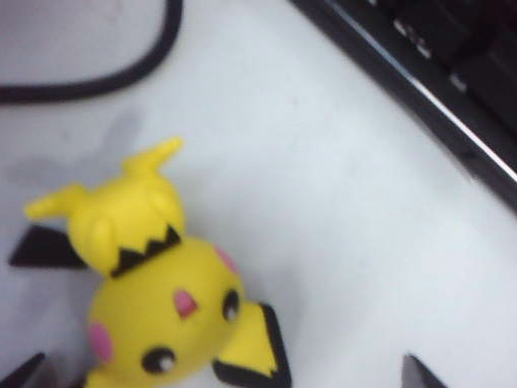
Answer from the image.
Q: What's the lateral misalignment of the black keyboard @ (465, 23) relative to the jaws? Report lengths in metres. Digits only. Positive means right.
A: 0.065
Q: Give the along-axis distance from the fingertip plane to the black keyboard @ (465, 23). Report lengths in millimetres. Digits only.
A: 73
